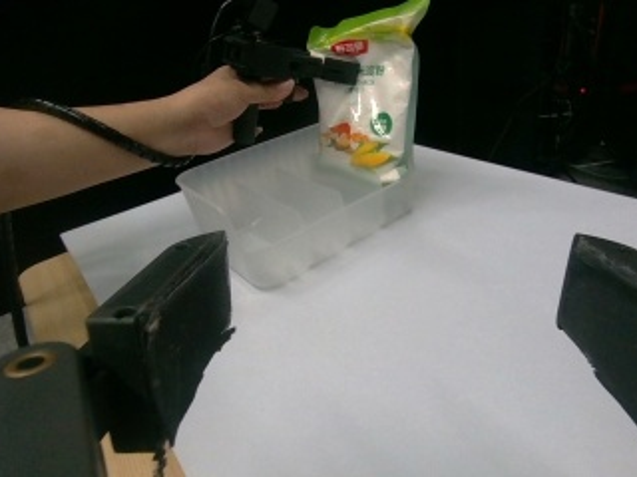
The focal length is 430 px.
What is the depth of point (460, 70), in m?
1.584
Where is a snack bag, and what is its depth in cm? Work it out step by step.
Location: (369, 112)
Edges: (315, 83), (414, 93)
Apparent size = sqrt((414 - 315)^2 + (93 - 83)^2) = 100 px
True size: about 11.1 cm
Depth = focal length * true size / apparent size = 430 * 11.1 / 100 = 47.7 cm
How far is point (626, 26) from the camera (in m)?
1.805
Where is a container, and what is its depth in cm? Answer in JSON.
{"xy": [241, 201], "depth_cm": 49.5}
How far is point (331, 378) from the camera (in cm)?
31.4
